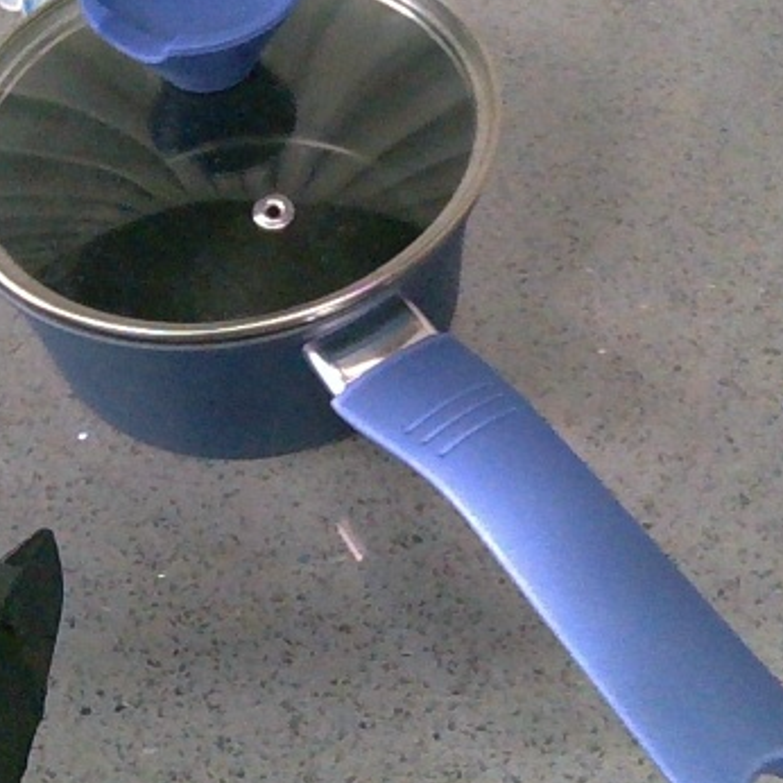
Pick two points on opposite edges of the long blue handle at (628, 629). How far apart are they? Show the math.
True size ~ 2.9 cm
Endpoints: (584, 669), (686, 579)
Apparent size = sqrt((686 - 584)**2 + (669 - 579)**2) = 136 px
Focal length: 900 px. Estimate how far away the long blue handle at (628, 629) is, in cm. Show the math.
Distance from the camera = focal length * true size / apparent size = 900 * 2.9 / 136 = 19.2 cm
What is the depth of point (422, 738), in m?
0.265
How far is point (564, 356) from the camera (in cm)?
33.2
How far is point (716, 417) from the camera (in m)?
0.315
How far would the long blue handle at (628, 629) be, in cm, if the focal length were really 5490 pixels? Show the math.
Distance from the camera = focal length * true size / apparent size = 5490 * 2.9 / 136 = 117.1 cm
